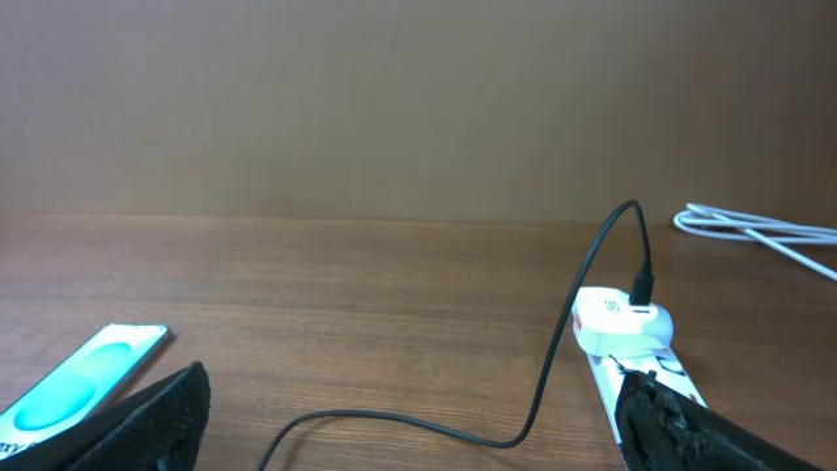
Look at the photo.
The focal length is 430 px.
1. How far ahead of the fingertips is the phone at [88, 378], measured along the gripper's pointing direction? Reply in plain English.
Measured along the approach axis, the fingertips are short of the phone at [88, 378] by 19.2 cm.
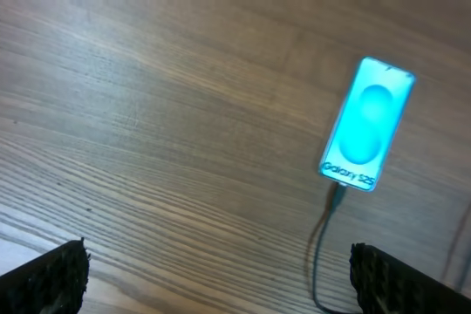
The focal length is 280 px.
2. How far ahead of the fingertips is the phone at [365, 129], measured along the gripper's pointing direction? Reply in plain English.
Measured along the approach axis, the fingertips are short of the phone at [365, 129] by 23.9 cm.
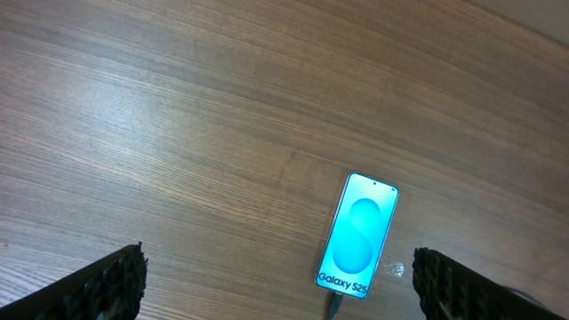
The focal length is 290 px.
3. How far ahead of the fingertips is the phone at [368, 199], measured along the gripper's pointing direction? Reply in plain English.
Measured along the approach axis, the fingertips are short of the phone at [368, 199] by 23.3 cm.
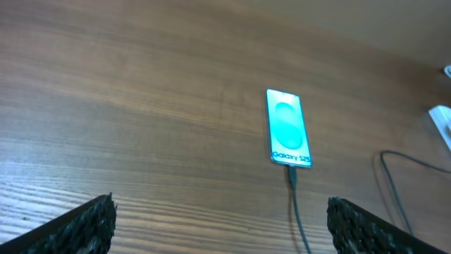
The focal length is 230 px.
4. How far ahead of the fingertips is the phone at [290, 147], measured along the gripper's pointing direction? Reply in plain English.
Measured along the approach axis, the fingertips are short of the phone at [290, 147] by 24.2 cm.
